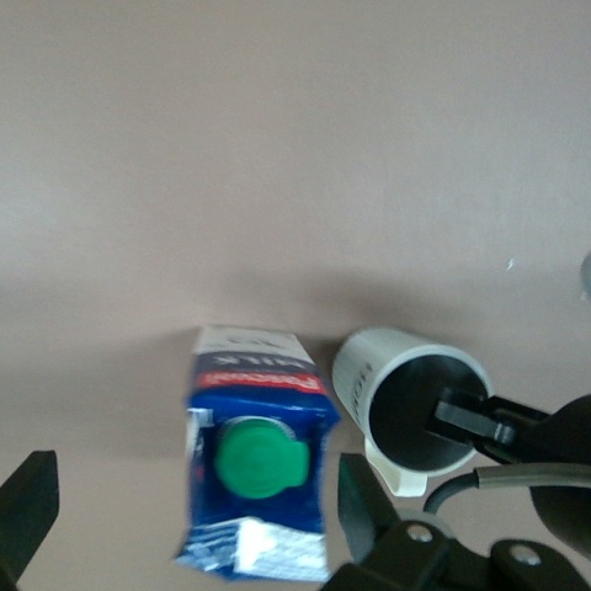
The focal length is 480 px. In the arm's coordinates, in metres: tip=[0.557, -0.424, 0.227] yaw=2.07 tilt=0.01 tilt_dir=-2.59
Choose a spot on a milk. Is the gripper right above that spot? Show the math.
Milk: at (260, 494)
Going straight down, the gripper lands at: (203, 445)
Offset right in the picture ≈ 0.022 m
Offset up in the picture ≈ -0.018 m
Picture right, in the arm's axes = (cos(yaw), sin(yaw)) = (cos(2.07), sin(2.07)) = (-0.479, 0.878)
Picture up, in the arm's axes = (-sin(yaw), cos(yaw)) = (-0.878, -0.479)
Move = offset right × picture right + offset up × picture up = 0.022 × (-0.479, 0.878) + (-0.018) × (-0.878, -0.479) = (0.005, 0.028) m
Target = tip + move = (0.557, -0.424) + (0.005, 0.028) = (0.562, -0.396) m
Distance to move = √(0.005² + 0.028²) = 0.028 m
Lined up (within 0.02 m)? 0.028 ≥ 0.02, so no
